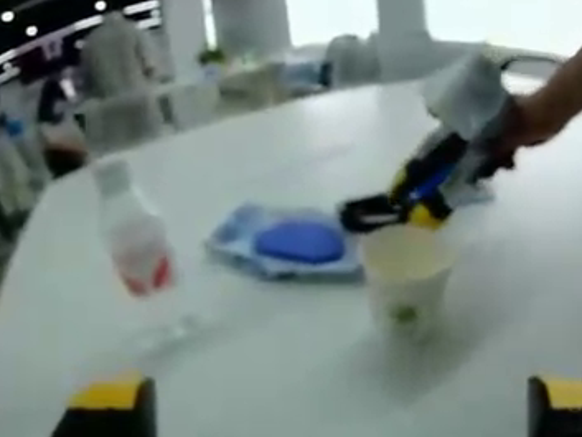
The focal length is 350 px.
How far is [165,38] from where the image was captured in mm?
4764

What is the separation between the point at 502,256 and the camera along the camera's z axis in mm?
338

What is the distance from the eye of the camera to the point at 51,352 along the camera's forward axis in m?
0.31

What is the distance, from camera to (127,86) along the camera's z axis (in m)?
2.27

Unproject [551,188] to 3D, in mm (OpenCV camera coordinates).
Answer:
(415, -55, 448)

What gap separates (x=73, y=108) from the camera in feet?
7.68

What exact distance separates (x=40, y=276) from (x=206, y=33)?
18.815 ft

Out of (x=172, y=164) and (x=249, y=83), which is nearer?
(x=172, y=164)

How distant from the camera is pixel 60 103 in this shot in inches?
77.74

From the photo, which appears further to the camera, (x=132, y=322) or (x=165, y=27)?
(x=165, y=27)

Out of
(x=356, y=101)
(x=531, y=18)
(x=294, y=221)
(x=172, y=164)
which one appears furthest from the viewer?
(x=531, y=18)

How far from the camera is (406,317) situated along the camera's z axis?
0.24 meters

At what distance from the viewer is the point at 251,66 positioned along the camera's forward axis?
3328mm

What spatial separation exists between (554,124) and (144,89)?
265.9cm

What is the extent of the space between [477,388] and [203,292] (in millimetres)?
288

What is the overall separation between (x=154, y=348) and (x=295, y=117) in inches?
32.66

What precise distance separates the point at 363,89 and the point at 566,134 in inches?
31.48

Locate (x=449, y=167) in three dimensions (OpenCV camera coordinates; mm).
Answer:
(157, -53, 324)

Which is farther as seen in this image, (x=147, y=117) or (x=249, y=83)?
(x=249, y=83)

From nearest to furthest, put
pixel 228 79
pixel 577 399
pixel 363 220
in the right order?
pixel 577 399
pixel 363 220
pixel 228 79

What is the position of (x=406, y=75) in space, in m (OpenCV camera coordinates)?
(0.572, -0.749, 1.627)

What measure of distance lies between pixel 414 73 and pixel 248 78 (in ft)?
7.69

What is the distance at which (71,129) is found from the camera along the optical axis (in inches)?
83.91
